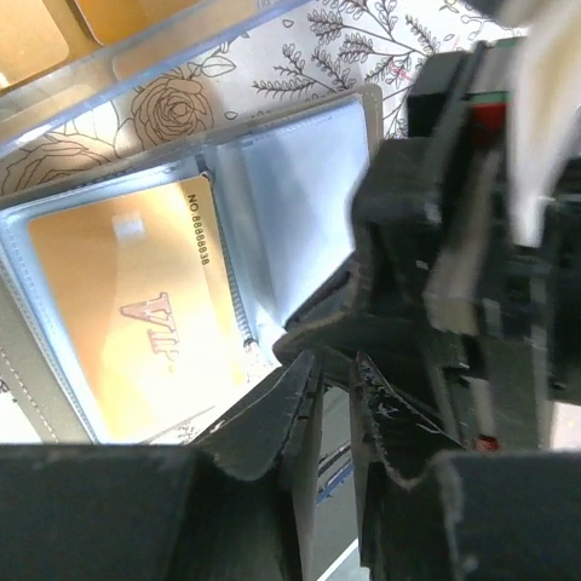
Question: To protect a centred gripper from the orange-yellow credit card seen at (130, 253), on which side should a bumper pad go, left or right?
Options: right | left
Answer: left

Question: Say someone nudges the orange-yellow credit card seen at (130, 253) straight away from the middle of the picture. Would it slide left or right?
Options: left | right
Answer: left

